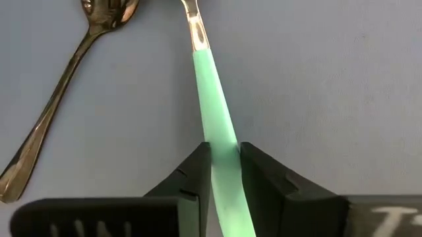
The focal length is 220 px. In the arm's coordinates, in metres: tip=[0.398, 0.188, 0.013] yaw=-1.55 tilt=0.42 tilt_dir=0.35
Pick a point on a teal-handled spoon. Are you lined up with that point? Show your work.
Teal-handled spoon: at (212, 99)
Spot straight below the gripper: (231, 155)
Gap right in the image ≈ -0.009 m
Gap up in the image ≈ 0.028 m
Image right, in the arm's axes = (cos(yaw), sin(yaw)) = (cos(-1.55), sin(-1.55)) = (0.021, -1.000)
Image up, in the arm's axes = (-sin(yaw), cos(yaw)) = (1.000, 0.021)
Move = gap right × image right + gap up × image up = -0.009 × (0.021, -1.000) + 0.028 × (1.000, 0.021) = (0.028, 0.010) m
New position = tip + move = (0.398, 0.188) + (0.028, 0.010) = (0.426, 0.198) m
Distance to move = √(0.028² + 0.010²) = 0.030 m
Lined up (within 0.02 m)? 0.030 ≥ 0.02, so no
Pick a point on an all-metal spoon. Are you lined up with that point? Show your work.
All-metal spoon: at (55, 102)
Spot straight below the gripper: (231, 155)
Gap right in the image ≈ -0.102 m
Gap up in the image ≈ 0.028 m
Image right, in the arm's axes = (cos(yaw), sin(yaw)) = (cos(-1.55), sin(-1.55)) = (0.021, -1.000)
Image up, in the arm's axes = (-sin(yaw), cos(yaw)) = (1.000, 0.021)
Move = gap right × image right + gap up × image up = -0.102 × (0.021, -1.000) + 0.028 × (1.000, 0.021) = (0.026, 0.103) m
New position = tip + move = (0.398, 0.188) + (0.026, 0.103) = (0.424, 0.291) m
Distance to move = √(0.026² + 0.103²) = 0.106 m
Lined up (within 0.02 m)? 0.106 ≥ 0.02, so no
